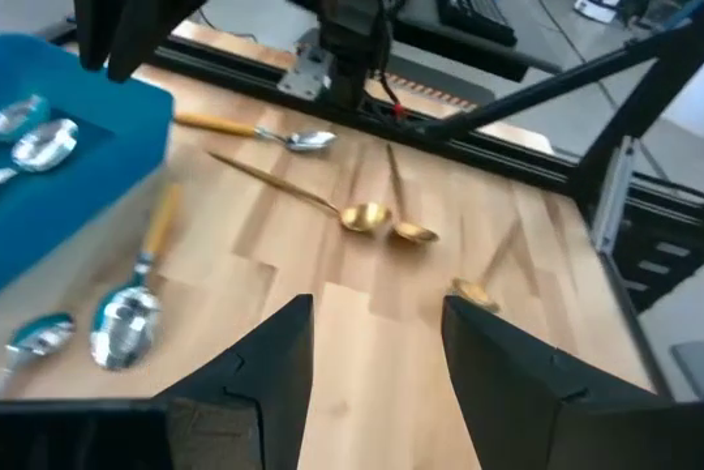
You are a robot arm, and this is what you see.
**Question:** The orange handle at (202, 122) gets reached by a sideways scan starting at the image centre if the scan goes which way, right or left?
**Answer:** Left.

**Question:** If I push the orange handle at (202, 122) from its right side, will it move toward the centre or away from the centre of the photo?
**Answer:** Away from the centre.

